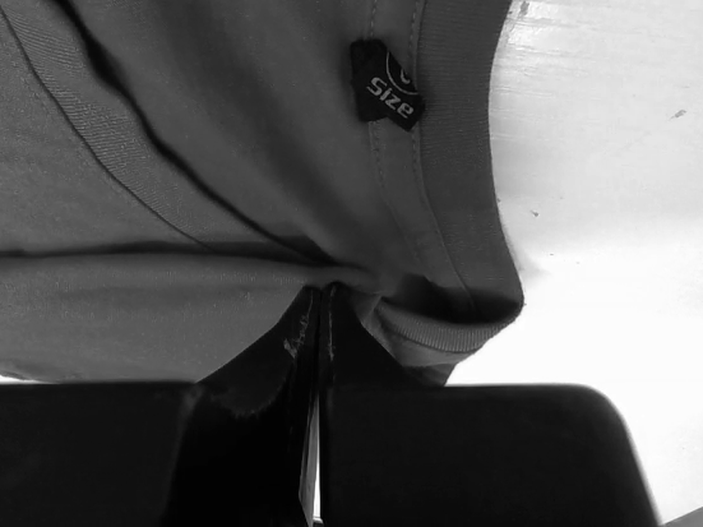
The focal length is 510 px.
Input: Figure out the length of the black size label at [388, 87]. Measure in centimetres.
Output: 1.8
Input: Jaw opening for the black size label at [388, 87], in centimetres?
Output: 1.2
